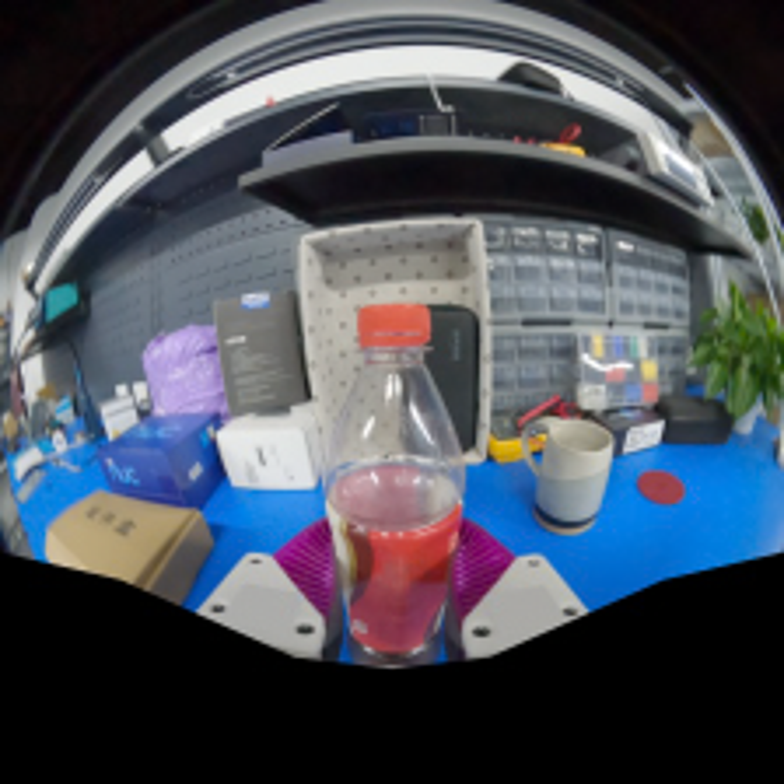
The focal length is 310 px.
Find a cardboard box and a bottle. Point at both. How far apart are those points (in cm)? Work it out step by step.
Cardboard box: pixel (166, 561), depth ≈ 18.7 cm
Bottle: pixel (397, 470), depth ≈ 8.9 cm
Gap in the image plane ≈ 25.6 cm
Depth gap = 18.7 - 8.9 = 9.8 cm
Straight-line distance = √(gap in the image plane² + depth gap²) = √(25.6² + 9.8²) = 27.4 cm
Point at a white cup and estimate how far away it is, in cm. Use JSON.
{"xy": [572, 474], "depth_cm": 24.5}
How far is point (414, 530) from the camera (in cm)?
8.9
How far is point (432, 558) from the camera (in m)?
0.10
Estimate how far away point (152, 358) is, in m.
0.45
